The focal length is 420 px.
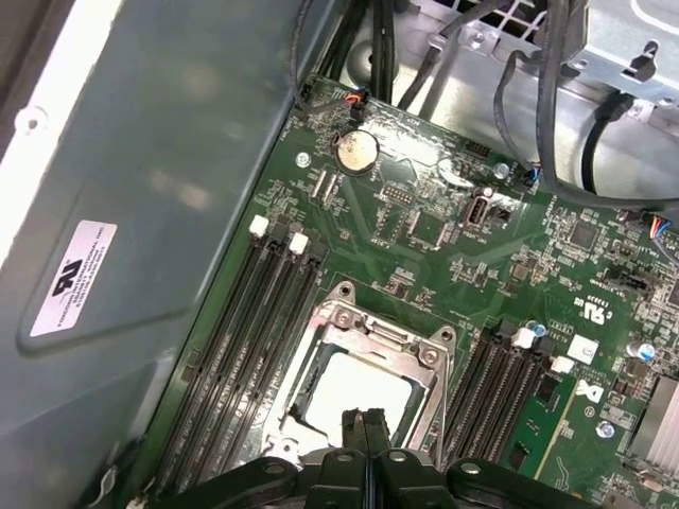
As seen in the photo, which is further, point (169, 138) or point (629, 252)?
point (629, 252)

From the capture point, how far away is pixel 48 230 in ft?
0.28

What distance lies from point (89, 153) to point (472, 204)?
0.534ft

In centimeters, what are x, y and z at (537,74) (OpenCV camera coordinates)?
(10.9, -10.0, 22.7)

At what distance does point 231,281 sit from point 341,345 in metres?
0.06

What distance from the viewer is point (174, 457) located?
0.688 ft

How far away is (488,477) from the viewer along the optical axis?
0.334 feet

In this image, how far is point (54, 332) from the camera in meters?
0.10

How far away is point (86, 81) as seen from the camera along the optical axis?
65mm

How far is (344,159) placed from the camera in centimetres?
20.9

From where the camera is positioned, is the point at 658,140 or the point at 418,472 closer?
the point at 418,472

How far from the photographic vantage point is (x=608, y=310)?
0.694 ft

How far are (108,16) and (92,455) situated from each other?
173mm

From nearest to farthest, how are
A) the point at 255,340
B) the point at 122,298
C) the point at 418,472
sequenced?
the point at 418,472 → the point at 122,298 → the point at 255,340

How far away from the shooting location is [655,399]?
20.7cm

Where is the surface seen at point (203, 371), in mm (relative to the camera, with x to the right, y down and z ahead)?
(-66, 56, 208)

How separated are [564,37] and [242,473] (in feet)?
0.55

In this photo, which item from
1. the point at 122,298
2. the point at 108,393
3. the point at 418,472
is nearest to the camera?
the point at 418,472

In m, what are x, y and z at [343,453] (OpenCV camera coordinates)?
(0.002, 0.052, 0.111)

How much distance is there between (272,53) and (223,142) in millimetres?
42

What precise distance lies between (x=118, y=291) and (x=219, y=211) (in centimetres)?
6.8

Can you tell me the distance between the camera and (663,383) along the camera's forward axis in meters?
0.21

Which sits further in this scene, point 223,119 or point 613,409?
point 613,409
